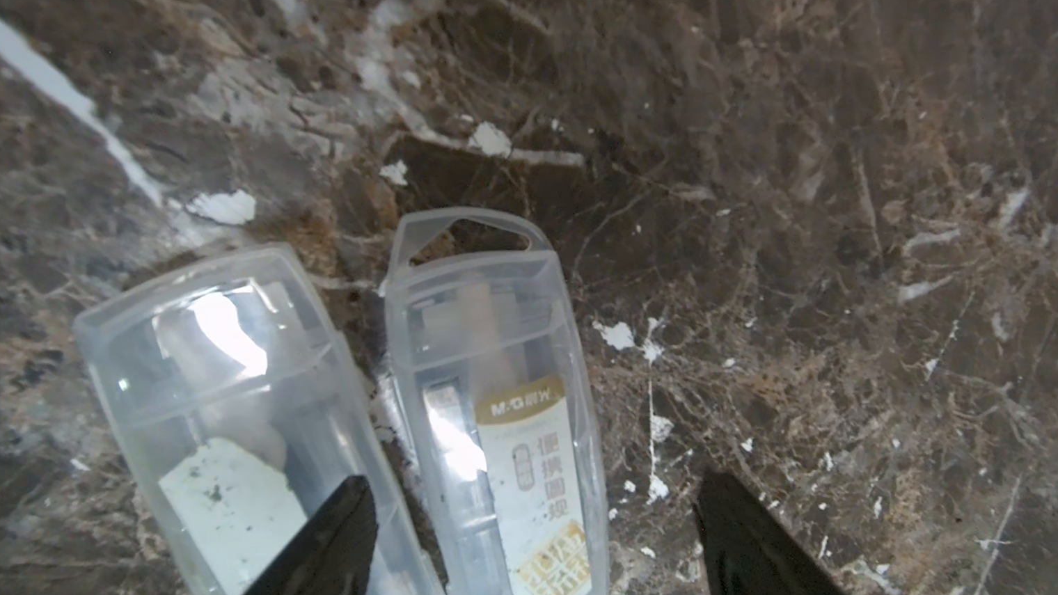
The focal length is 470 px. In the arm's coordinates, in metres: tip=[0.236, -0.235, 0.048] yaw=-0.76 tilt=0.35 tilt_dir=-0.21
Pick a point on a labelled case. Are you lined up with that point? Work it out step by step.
Labelled case: pixel (502, 426)
Going straight down, the gripper lands at: (512, 440)
Error right in the image: about -0.002 m
Error up in the image: about 0.004 m
Image right, in the arm's axes = (cos(yaw), sin(yaw)) = (cos(-0.76), sin(-0.76)) = (0.725, -0.689)
Image up, in the arm's axes = (-sin(yaw), cos(yaw)) = (0.689, 0.725)
Move = error right * image right + error up * image up = -0.002 * (0.725, -0.689) + 0.004 * (0.689, 0.725) = (0.001, 0.004) m
Goal = tip + move = (0.236, -0.235) + (0.001, 0.004) = (0.237, -0.231) m
Length of the move = sqrt(0.001^2 + 0.004^2) = 0.004 m
Lined up (within 0.02 m)? 0.004 < 0.02, so yes
